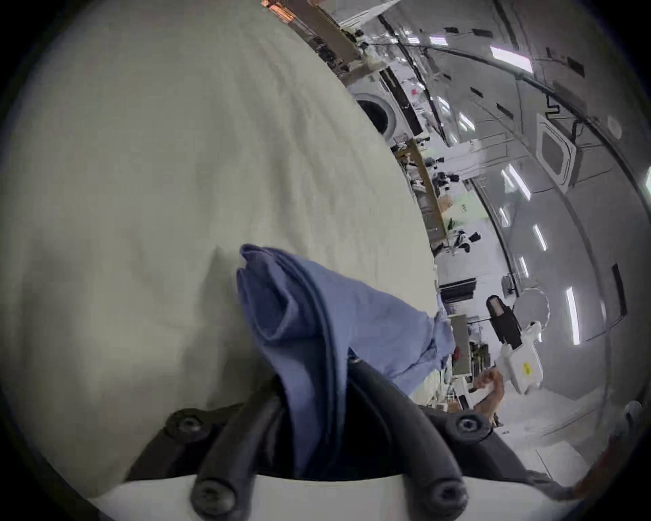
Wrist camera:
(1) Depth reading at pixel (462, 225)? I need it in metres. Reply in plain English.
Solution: Its depth is about 4.22 metres.
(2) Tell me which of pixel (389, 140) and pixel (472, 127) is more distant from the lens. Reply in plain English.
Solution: I think pixel (472, 127).
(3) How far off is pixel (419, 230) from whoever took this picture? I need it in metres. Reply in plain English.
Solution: Looks like 0.84 metres.
